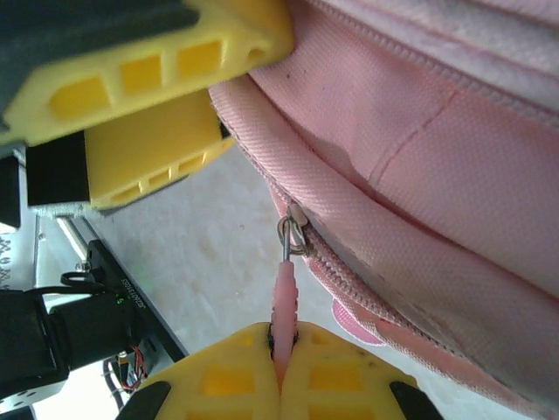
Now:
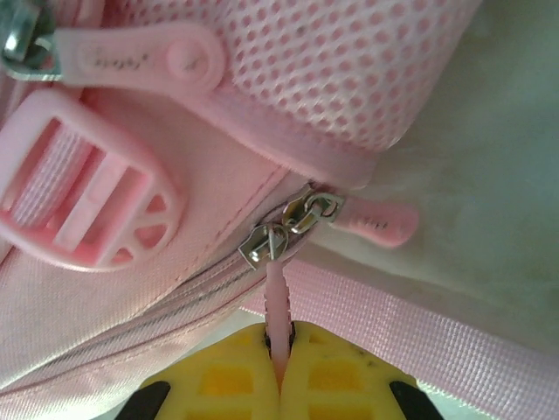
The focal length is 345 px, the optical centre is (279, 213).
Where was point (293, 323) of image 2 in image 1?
on the gripper
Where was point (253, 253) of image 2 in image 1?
moved
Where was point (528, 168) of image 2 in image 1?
out of view
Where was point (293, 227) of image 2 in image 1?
moved
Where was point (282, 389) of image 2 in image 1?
on the gripper
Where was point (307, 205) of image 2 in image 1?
moved
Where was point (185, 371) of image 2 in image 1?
on the gripper
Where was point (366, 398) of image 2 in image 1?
on the gripper
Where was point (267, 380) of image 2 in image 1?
on the gripper
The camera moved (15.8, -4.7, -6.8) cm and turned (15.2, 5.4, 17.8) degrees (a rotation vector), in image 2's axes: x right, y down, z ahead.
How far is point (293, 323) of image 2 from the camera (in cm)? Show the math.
In image 1: it moves with the camera, so can't triangulate
Depth by eye ≈ 9.0 cm
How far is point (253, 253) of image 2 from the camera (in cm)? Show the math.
In image 1: it moved, so can't triangulate
Depth by eye ≈ 9.2 cm
